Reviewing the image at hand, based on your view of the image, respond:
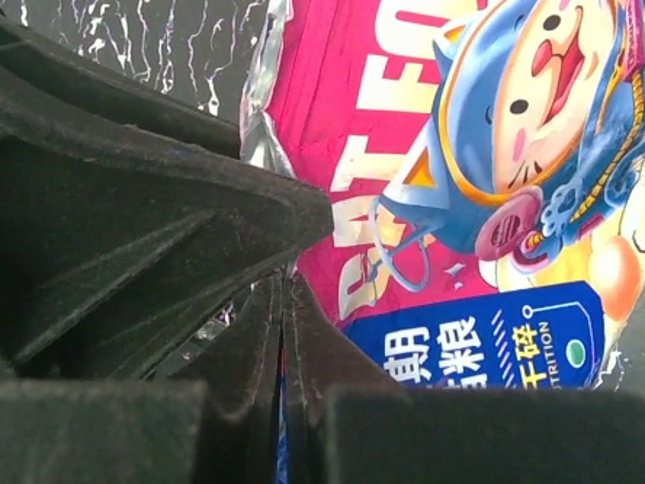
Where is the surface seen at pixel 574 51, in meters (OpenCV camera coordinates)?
(0.081, -0.061, 0.184)

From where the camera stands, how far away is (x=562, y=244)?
24.7cm

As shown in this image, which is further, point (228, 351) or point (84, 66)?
point (84, 66)

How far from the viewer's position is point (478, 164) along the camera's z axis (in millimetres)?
185

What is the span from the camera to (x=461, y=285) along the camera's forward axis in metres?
0.214

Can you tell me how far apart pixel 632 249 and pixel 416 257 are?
139 mm

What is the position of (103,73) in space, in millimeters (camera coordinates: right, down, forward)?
(-49, -38, 124)

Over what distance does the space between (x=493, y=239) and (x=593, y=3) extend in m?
0.084

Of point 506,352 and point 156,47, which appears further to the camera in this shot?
point 156,47

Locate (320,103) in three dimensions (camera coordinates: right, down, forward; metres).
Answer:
(-0.001, -0.033, 0.135)

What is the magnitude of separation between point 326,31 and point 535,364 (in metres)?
0.167

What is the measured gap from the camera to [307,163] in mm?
141

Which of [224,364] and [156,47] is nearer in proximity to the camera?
[224,364]

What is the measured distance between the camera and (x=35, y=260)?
4.02 inches

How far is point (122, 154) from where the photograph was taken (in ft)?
0.302

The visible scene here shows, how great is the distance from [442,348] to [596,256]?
0.310 ft

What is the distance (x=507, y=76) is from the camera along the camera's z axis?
0.172 metres

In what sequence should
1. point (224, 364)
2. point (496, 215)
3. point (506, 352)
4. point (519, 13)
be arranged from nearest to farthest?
point (224, 364) < point (519, 13) < point (496, 215) < point (506, 352)

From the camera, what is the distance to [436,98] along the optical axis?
0.161 meters

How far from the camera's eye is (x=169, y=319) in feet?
0.411

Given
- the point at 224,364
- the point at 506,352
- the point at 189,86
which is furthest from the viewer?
the point at 189,86

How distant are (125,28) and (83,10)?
60mm

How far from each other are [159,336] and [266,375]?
4.9 centimetres
